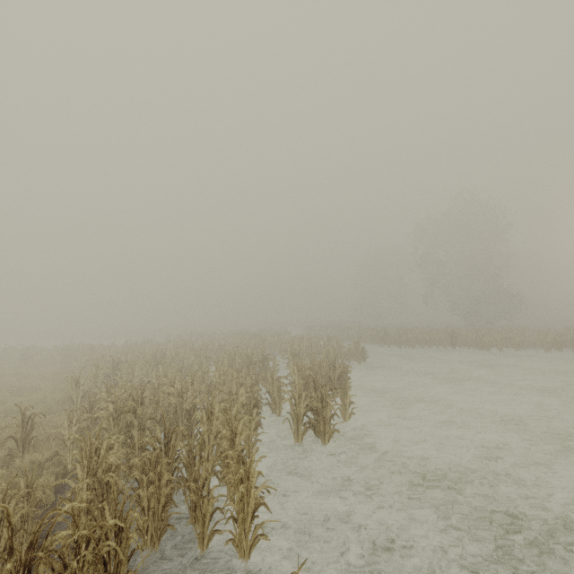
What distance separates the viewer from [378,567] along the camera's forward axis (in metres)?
4.47

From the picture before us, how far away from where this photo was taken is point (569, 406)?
11164 mm

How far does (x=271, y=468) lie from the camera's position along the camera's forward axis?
288 inches

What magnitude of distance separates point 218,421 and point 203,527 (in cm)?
223

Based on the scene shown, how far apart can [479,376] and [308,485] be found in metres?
14.1

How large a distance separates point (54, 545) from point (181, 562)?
228 cm

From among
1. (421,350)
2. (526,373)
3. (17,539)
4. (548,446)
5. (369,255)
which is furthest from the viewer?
(369,255)

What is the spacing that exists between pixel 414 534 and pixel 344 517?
1237mm

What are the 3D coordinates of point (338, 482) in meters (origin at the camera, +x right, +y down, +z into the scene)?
(1.21, 4.56, 6.71)

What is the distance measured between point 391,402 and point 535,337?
19961 millimetres

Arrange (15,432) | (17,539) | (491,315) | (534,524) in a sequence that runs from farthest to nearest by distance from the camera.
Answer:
(491,315) → (15,432) → (534,524) → (17,539)

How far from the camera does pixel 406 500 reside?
602cm

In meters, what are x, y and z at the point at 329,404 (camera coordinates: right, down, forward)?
(1.24, 3.39, 8.32)

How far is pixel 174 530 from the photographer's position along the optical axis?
17.1 feet

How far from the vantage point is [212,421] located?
6.93 m

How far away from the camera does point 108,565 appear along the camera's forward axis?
11.0 feet

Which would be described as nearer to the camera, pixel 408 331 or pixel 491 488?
pixel 491 488

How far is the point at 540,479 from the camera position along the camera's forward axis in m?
6.68

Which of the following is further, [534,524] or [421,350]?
[421,350]

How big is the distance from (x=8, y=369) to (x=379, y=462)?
2471 cm

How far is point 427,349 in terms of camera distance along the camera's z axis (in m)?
26.4
